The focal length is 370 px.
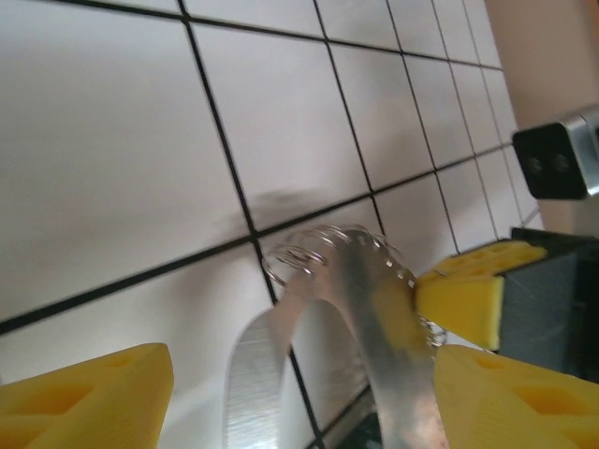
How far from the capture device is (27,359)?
0.343 feet

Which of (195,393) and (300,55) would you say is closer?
(195,393)

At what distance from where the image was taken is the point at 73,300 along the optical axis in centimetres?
11.5

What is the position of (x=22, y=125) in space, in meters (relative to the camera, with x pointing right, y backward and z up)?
(-0.085, -0.113, 0.031)

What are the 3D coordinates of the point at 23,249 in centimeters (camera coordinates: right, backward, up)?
(-8.1, -10.8, -0.7)

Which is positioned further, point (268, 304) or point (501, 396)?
point (268, 304)

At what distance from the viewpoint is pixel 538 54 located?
52.0cm

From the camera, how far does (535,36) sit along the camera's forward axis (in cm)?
51.7

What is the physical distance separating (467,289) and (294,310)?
79 millimetres

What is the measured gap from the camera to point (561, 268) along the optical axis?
0.161m

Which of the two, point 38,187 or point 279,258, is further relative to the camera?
point 279,258

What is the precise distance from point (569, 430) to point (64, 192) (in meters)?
0.139

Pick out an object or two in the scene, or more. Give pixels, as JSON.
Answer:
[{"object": "band", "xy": [360, 281]}]

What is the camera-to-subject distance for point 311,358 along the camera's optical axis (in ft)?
0.587

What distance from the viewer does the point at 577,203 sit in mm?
532

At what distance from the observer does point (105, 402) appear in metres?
0.066

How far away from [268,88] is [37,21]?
9.8cm

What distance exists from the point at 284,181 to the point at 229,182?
0.033 meters
